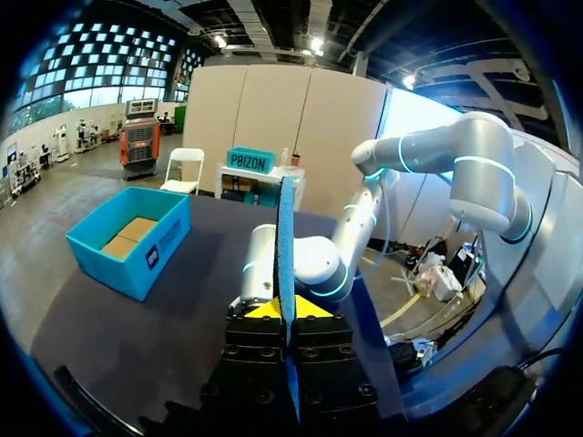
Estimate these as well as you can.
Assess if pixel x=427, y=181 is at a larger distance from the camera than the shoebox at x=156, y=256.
Yes
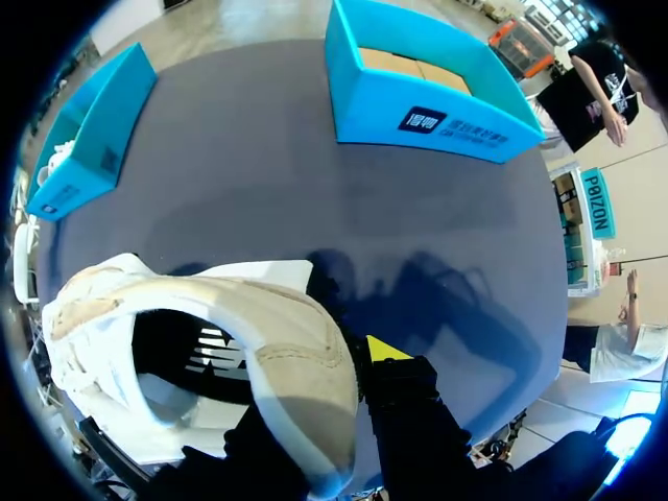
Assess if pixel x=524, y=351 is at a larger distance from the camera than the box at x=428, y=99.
Yes
